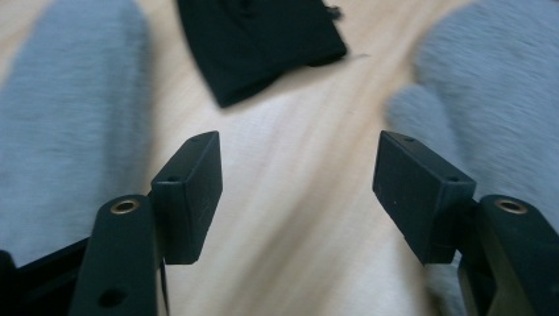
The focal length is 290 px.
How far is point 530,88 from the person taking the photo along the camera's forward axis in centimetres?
13.9

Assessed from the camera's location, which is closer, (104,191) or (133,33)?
(104,191)

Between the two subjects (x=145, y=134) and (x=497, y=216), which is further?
(x=145, y=134)

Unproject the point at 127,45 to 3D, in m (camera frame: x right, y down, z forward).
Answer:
(-0.087, -0.064, 0.162)

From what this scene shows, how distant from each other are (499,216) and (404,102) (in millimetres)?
113

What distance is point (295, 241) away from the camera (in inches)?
5.86

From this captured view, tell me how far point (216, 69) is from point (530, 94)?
0.548 ft

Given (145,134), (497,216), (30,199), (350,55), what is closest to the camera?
(497,216)

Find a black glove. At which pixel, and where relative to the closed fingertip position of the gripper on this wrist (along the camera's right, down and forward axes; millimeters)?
[257, 40], offset (-24, -77, 71)

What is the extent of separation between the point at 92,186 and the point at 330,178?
0.12 meters

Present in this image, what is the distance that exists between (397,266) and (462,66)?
0.11 m

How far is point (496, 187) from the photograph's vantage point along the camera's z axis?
13.1cm

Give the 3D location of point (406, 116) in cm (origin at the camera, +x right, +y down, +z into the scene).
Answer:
(7.2, -2.4, 16.2)

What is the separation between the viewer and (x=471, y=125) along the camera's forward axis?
5.62 inches

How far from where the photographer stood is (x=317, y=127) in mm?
173

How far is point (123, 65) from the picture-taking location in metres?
0.16

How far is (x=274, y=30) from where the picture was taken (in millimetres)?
185

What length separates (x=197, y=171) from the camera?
8.1 cm
